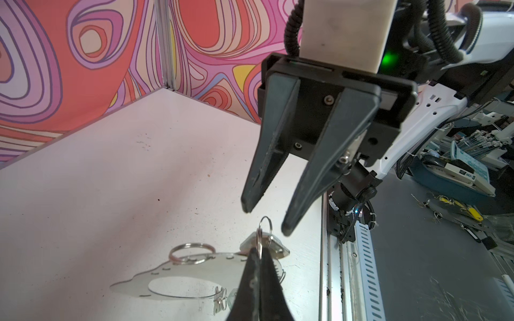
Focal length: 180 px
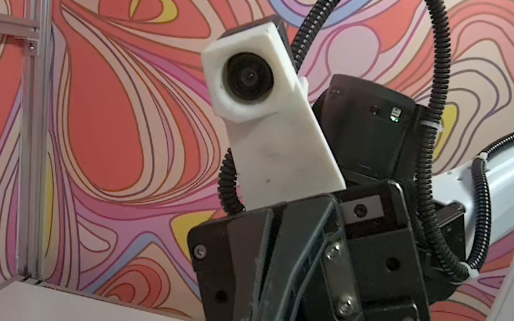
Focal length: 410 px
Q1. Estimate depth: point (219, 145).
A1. 76.6 cm.

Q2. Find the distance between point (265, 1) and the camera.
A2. 70.0 cm.

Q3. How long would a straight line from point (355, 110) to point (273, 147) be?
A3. 8.4 cm.

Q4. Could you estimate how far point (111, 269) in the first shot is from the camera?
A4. 30.8 cm.

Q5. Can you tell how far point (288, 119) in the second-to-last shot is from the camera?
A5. 12.1 cm.

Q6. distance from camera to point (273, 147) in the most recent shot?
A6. 18.0 cm.

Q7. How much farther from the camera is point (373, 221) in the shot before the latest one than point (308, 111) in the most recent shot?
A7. 33.0 cm.

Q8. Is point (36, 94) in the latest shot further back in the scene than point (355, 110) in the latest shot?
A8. Yes.

